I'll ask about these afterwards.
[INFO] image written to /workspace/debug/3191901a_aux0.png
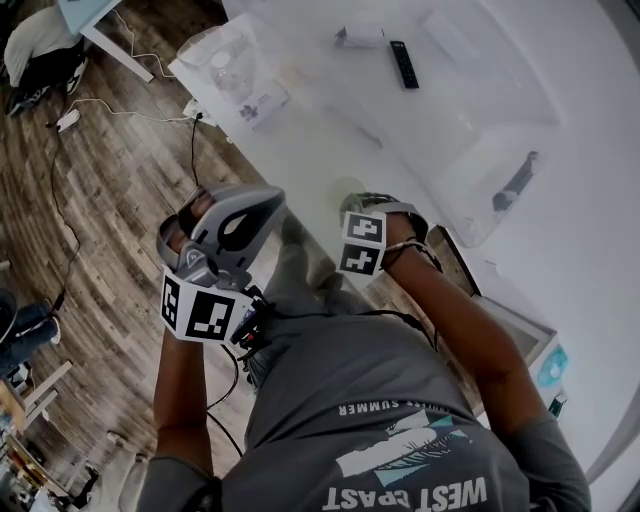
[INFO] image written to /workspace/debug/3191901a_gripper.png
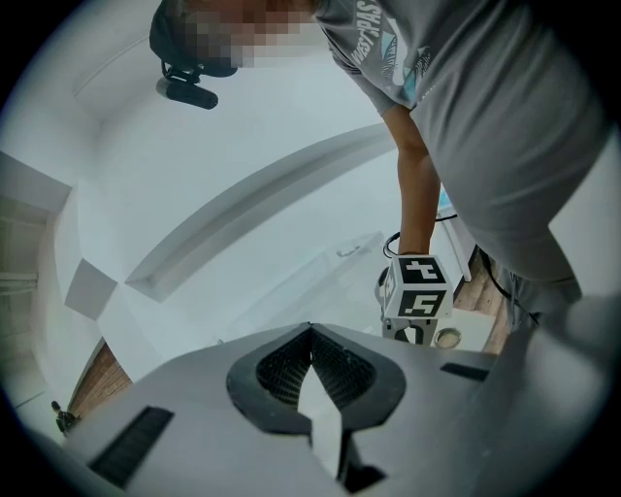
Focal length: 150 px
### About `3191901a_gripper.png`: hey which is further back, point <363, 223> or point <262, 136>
point <363, 223>

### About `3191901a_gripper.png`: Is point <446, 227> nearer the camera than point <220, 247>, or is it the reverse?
point <220, 247>

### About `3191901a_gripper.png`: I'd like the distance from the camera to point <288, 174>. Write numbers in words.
sixty-nine centimetres

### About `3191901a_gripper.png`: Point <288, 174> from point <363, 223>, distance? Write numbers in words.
forty-six centimetres

